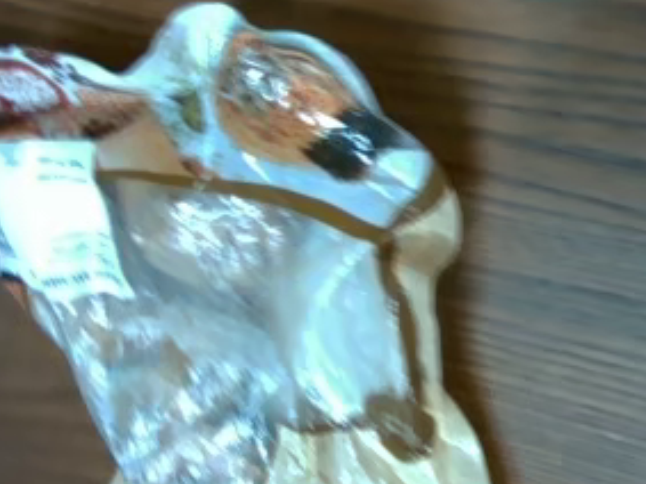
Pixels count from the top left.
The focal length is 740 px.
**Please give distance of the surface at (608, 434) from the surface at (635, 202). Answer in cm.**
Approximately 6.7 centimeters.

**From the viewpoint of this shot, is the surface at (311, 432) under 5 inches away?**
No.

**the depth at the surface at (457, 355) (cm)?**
Approximately 19.1 centimeters.

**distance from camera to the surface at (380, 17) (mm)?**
Approximately 155 millimeters.

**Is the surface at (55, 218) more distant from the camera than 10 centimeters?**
Yes.

